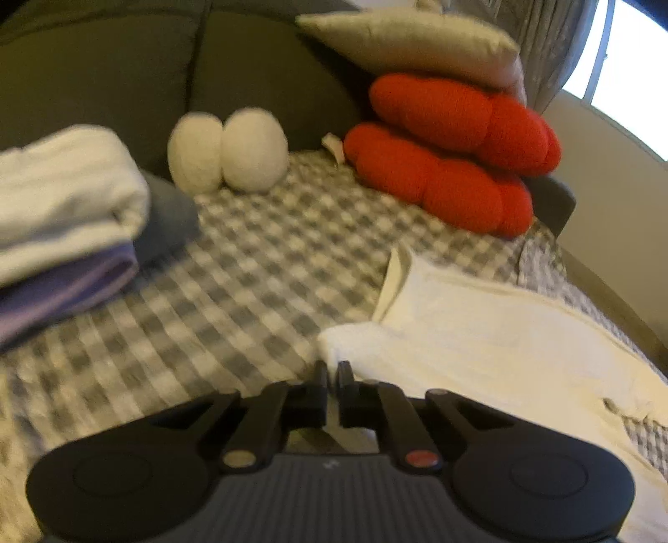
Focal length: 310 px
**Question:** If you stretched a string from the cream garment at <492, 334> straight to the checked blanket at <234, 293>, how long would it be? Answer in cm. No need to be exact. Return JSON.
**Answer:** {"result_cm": 23}

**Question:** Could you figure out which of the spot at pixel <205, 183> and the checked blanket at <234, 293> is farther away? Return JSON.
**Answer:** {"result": "spot at pixel <205, 183>"}

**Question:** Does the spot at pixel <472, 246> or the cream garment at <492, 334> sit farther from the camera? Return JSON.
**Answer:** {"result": "spot at pixel <472, 246>"}

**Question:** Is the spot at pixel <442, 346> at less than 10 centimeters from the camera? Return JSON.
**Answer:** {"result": false}

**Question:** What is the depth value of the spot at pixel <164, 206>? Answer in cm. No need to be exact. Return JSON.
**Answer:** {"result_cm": 23}

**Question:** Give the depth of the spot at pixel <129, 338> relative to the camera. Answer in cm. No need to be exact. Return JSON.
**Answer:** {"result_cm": 19}

